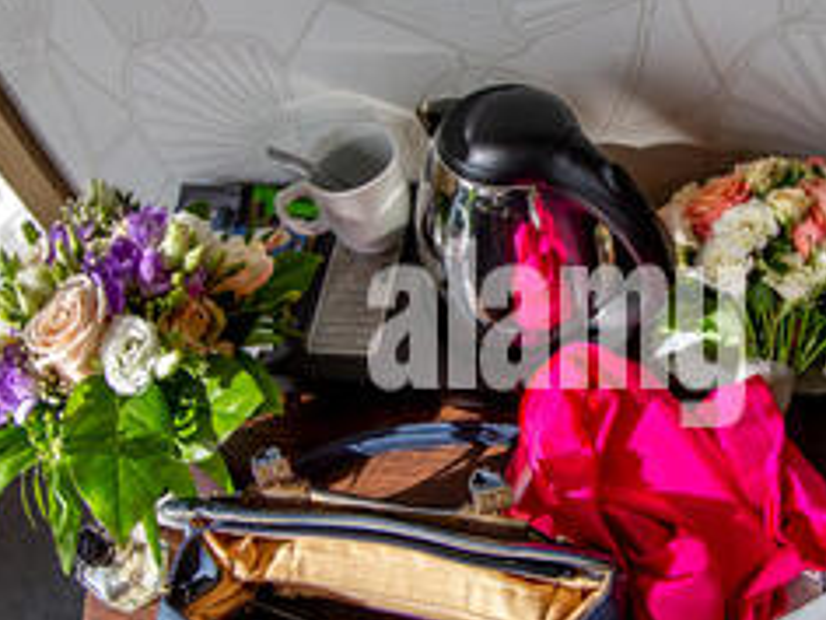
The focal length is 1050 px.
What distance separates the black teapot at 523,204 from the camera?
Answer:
67.3 centimeters.
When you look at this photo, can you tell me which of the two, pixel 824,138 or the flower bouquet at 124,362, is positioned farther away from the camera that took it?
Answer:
Pixel 824,138 is farther.
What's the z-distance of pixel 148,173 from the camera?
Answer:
95.1 centimeters from the camera.
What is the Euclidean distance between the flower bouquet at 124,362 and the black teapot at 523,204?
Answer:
Looks like 26.3 centimeters.
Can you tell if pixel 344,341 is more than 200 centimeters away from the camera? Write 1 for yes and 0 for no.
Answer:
0
